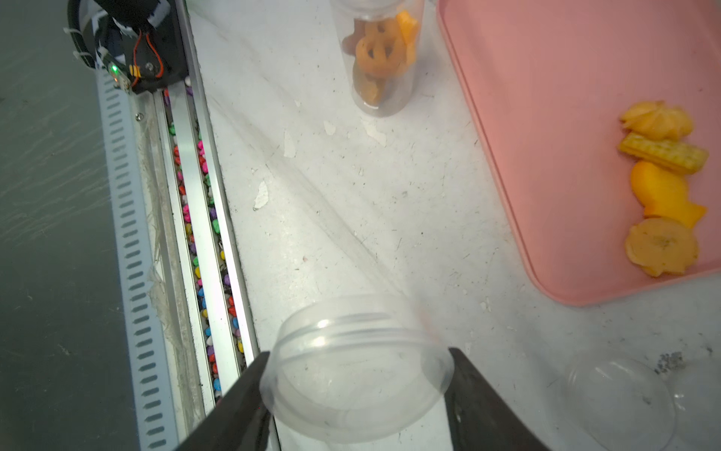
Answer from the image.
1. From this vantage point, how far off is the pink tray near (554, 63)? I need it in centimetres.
24.0
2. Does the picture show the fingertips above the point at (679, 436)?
yes
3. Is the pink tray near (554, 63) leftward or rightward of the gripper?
right
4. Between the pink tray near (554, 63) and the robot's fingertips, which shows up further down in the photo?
the robot's fingertips
